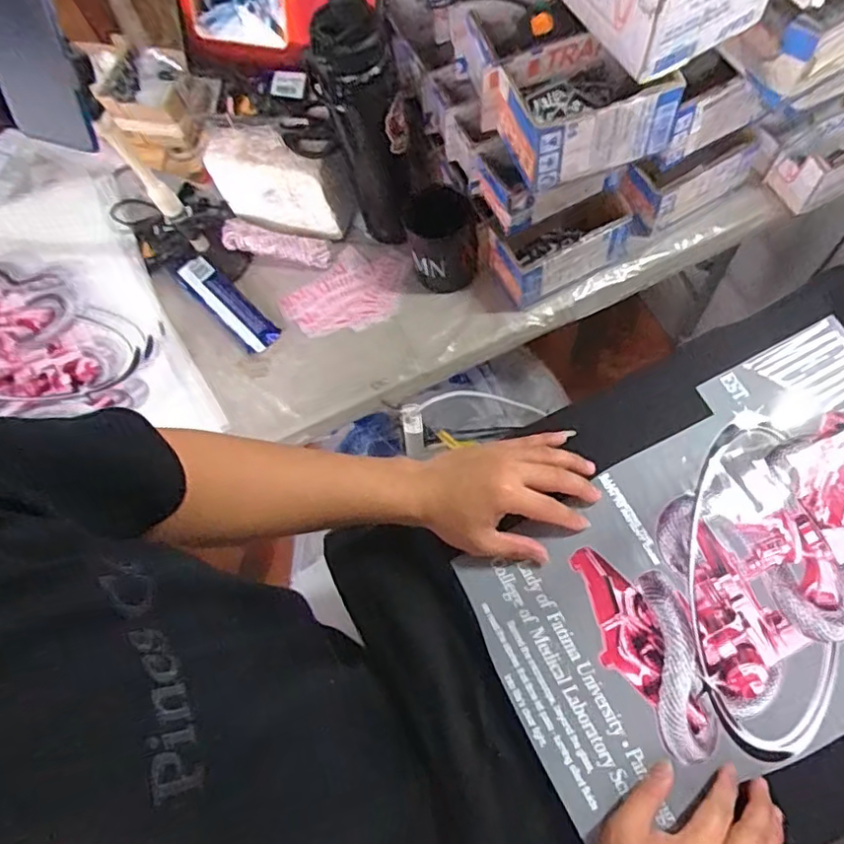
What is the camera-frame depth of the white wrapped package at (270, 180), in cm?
74.1
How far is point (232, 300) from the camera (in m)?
0.74
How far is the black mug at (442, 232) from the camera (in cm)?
74.0
